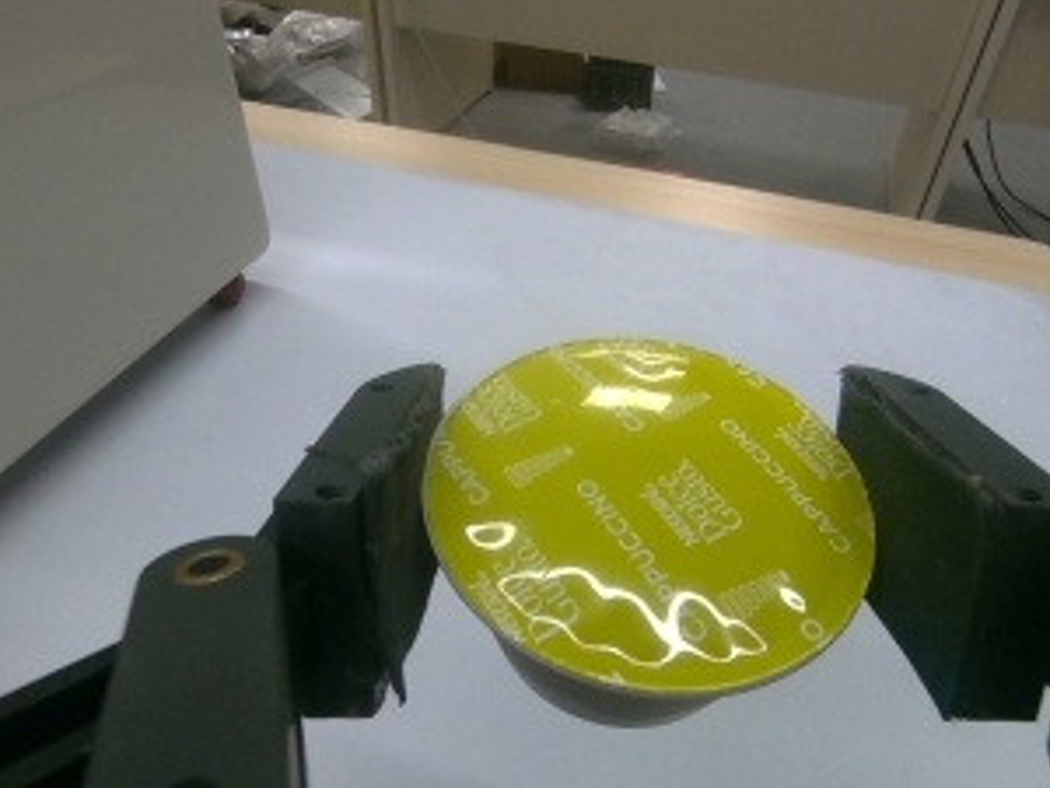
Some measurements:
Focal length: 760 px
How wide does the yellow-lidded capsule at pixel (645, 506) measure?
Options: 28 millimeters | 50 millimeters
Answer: 50 millimeters
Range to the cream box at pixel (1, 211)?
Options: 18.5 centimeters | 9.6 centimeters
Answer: 18.5 centimeters
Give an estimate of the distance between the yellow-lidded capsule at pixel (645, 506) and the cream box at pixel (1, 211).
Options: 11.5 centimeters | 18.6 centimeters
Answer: 18.6 centimeters
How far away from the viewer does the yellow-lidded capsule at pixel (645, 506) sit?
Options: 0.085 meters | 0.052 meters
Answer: 0.085 meters
